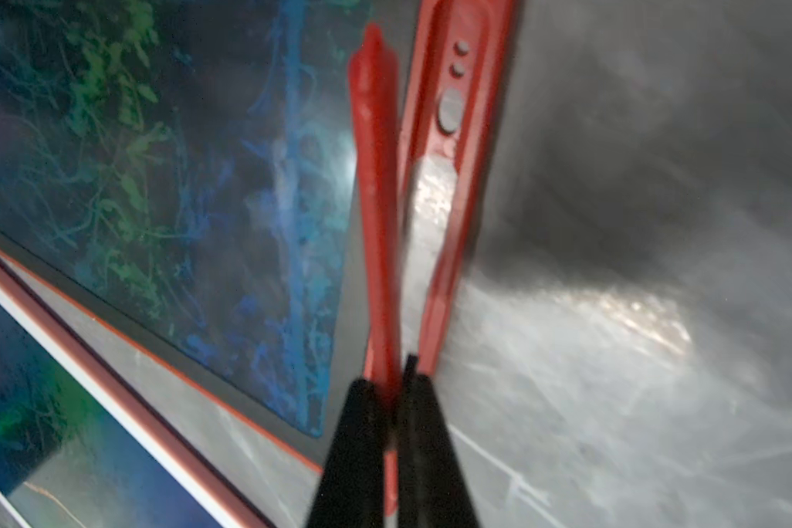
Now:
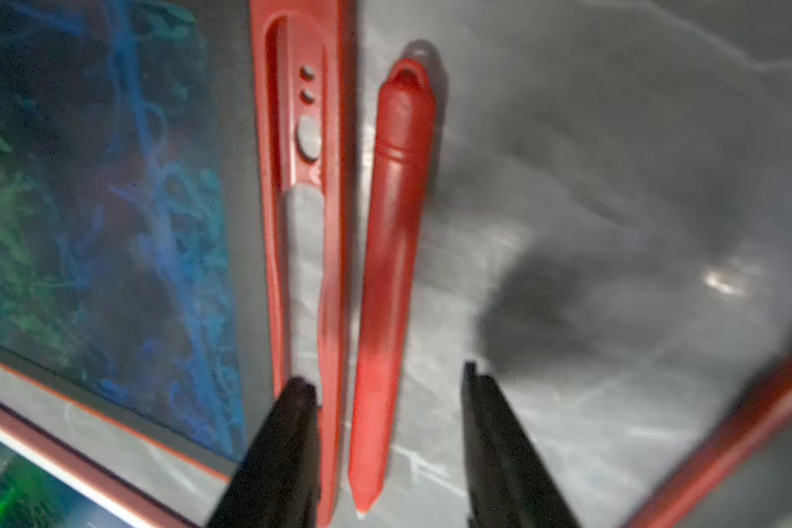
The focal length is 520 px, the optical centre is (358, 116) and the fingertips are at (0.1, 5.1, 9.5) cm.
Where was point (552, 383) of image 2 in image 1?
[704, 438]
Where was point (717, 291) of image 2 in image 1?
out of view
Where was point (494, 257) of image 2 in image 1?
[685, 301]
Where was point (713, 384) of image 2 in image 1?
out of view
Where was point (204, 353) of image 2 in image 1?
[301, 316]
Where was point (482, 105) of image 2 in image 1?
[729, 154]
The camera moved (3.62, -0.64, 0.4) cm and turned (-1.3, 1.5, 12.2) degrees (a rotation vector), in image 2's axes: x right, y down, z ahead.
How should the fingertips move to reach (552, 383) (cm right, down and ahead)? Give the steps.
Match in image 1: (704, 438)
Lens distortion: small
Corrected for the turn = (704, 438) rotated by (1.3, -1.5, -12.2) degrees = (738, 340)
Parallax in x = 738 - 552 = 186 px
Pixels from centre = 738 - 358 = 380 px
Depth = (focal length * move right - pixels from centre * move ahead) / parallax = (520 * 3.62 - 380 * 0.4) / 186 = (1882.4 - 152) / 186 = 1730.4 / 186 = 9.3 cm
Right of the camera ~ 3.5 cm
Down from the camera ~ 4.4 cm
Offset = (right, down, depth) - fingertips = (3.5, 4.4, 9.3) - (0.1, 5.1, 9.5) = (3.4, -0.7, -0.2) cm
Would closing now pinch that exact spot? maybe
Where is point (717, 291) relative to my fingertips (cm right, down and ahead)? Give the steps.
Match in image 1: out of view, so can't triangulate
Estimated depth ~ 7.6 cm
Right of the camera ~ 5.3 cm
Down from the camera ~ 2.4 cm
Offset = (right, down, depth) - fingertips = (5.3, 2.4, 7.6) - (0.1, 5.1, 9.5) = (5.2, -2.7, -1.9) cm
Would closing now pinch that exact spot? no
